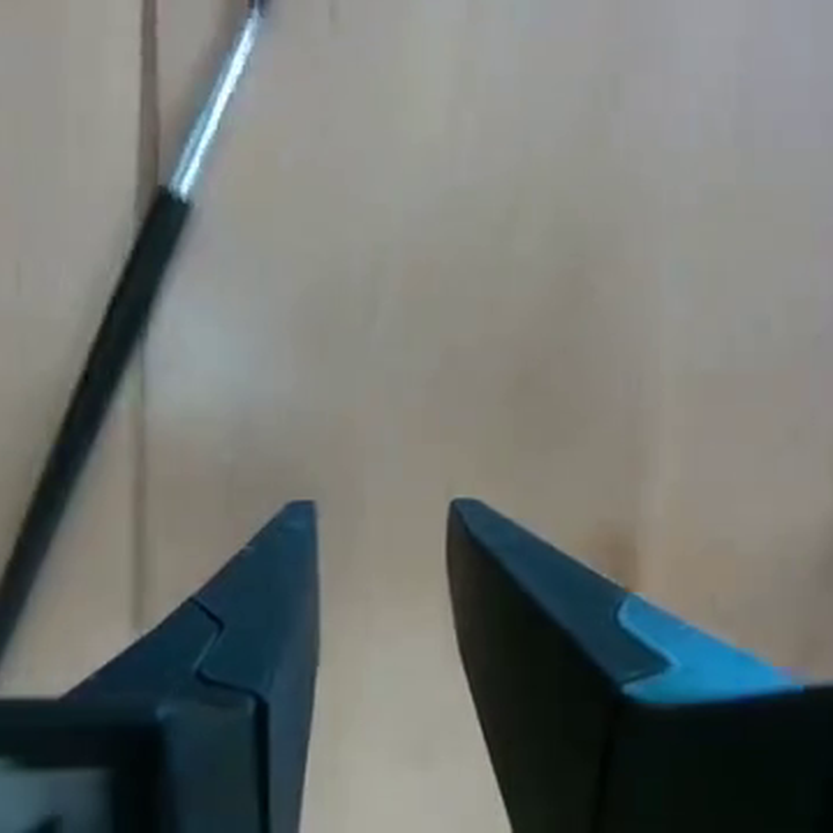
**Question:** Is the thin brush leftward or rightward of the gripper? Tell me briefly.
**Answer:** Going by the photo, left.

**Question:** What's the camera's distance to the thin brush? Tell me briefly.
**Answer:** Somewhere near 12.8 cm.

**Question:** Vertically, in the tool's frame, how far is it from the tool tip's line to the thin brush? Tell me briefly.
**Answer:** 2.5 cm up in the tool frame.

